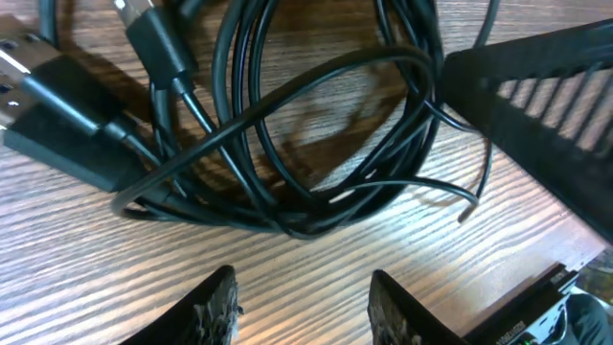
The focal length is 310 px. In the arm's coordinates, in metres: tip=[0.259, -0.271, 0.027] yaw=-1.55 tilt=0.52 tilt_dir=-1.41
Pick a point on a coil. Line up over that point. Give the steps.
Coil: pixel (316, 144)
Where the gripper would land: (262, 230)
Offset right in the image: about 0.029 m
Offset up in the image: about 0.029 m
Image right, in the arm's axes = (cos(yaw), sin(yaw)) = (cos(-1.55), sin(-1.55)) = (0.021, -1.000)
Image up, in the arm's axes = (-sin(yaw), cos(yaw)) = (1.000, 0.021)
Move = offset right * image right + offset up * image up = 0.029 * (0.021, -1.000) + 0.029 * (1.000, 0.021) = (0.030, -0.028) m
New position = tip + move = (0.259, -0.271) + (0.030, -0.028) = (0.289, -0.299) m
Length of the move = sqrt(0.030^2 + (-0.028)^2) = 0.041 m
Lined up already (within 0.02 m)? 0.041 >= 0.02, so no
